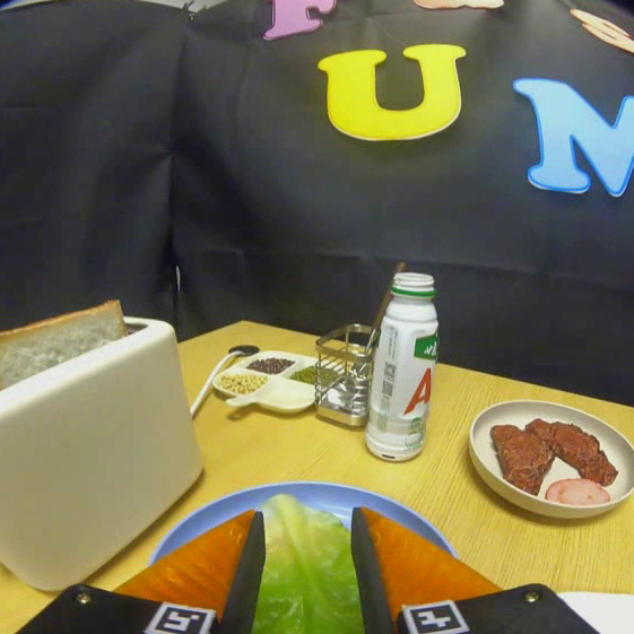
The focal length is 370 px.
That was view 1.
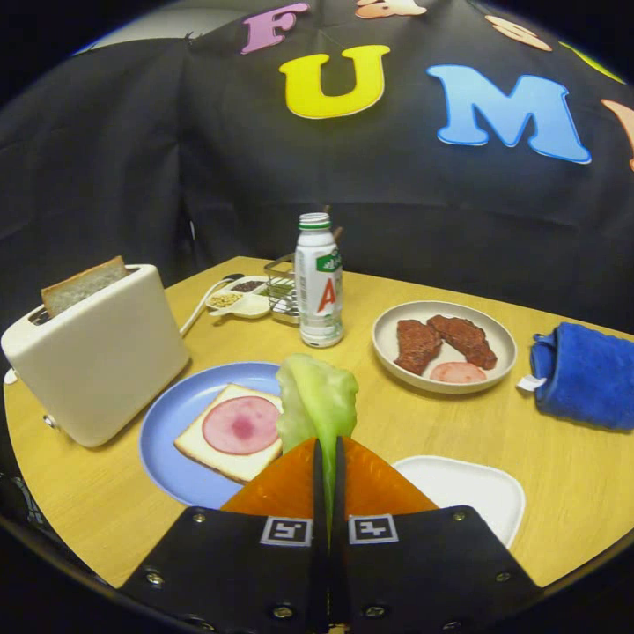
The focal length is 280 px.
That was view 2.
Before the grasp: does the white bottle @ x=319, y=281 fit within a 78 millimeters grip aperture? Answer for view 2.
Yes.
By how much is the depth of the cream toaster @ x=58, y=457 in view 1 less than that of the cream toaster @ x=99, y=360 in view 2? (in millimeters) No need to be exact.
49 millimeters.
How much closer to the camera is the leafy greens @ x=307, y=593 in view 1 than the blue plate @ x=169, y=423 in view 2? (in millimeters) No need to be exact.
87 millimeters.
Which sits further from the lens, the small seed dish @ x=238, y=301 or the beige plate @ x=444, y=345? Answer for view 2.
The small seed dish.
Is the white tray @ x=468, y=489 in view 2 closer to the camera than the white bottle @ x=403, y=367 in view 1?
Yes.
